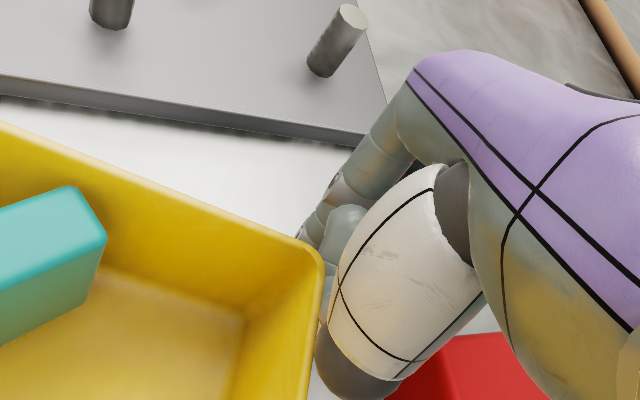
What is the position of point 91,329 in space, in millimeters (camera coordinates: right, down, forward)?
(-71, 40, 151)

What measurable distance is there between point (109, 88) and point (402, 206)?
0.14 m

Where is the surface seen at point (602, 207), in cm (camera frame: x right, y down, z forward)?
(3.5, 0.1, 6.1)

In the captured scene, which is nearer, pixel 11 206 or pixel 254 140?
pixel 11 206

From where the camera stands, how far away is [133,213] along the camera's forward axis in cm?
13.0

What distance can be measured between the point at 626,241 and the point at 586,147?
1.6cm

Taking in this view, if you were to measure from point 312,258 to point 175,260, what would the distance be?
0.04 meters

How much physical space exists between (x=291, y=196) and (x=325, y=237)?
2.90 inches

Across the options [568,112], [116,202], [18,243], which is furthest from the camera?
[116,202]

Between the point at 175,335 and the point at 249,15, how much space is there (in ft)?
0.52

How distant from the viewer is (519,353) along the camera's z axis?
74 millimetres

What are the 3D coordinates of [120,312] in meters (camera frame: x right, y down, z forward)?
(-0.064, 0.036, 0.157)

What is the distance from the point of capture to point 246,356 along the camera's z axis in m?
0.16

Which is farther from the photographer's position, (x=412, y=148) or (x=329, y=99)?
(x=329, y=99)

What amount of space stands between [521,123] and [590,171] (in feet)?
0.06

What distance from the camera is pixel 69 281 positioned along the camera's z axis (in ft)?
0.40

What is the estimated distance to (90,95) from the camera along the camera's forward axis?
0.600ft

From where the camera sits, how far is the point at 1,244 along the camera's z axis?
4.08 inches

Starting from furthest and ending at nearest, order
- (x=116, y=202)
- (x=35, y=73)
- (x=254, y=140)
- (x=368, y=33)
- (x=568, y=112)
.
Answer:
(x=368, y=33), (x=254, y=140), (x=35, y=73), (x=116, y=202), (x=568, y=112)

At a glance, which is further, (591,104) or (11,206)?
(11,206)

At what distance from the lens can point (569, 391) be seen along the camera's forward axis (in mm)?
64

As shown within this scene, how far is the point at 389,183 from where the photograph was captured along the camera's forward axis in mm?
153

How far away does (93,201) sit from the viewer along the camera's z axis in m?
0.13
